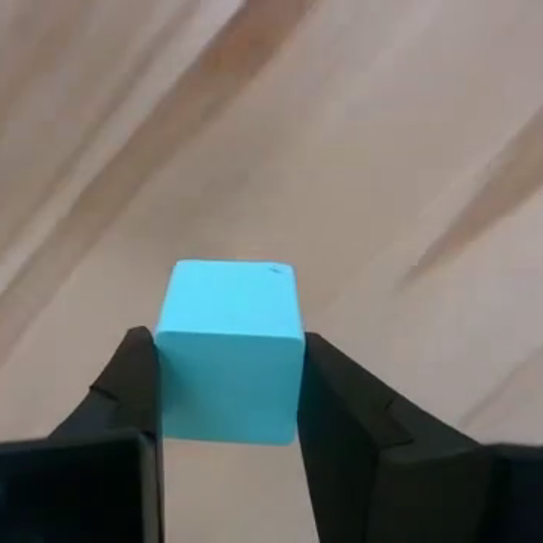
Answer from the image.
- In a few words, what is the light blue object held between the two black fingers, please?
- A cube-shaped block
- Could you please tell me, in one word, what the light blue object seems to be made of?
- Plastic
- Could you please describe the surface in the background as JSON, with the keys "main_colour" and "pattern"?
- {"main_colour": "beige", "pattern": "blurry diagonal brown streaks"}
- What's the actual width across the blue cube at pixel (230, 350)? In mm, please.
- Probably around 29 millimetres.
